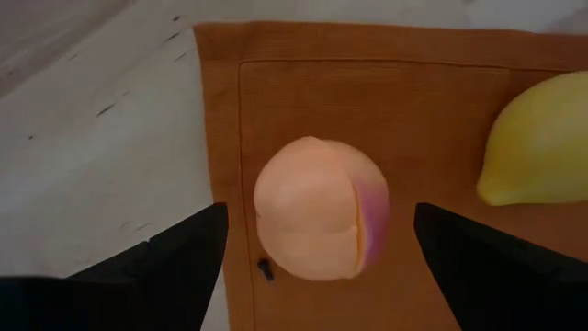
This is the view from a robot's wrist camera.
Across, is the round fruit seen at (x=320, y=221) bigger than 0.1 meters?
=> No.
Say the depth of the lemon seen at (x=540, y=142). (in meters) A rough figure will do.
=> ~0.10 meters.
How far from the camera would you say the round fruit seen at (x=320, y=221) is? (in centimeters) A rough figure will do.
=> ~9 centimeters.
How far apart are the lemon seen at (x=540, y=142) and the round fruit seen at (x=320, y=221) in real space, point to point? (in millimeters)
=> ~78 millimeters.
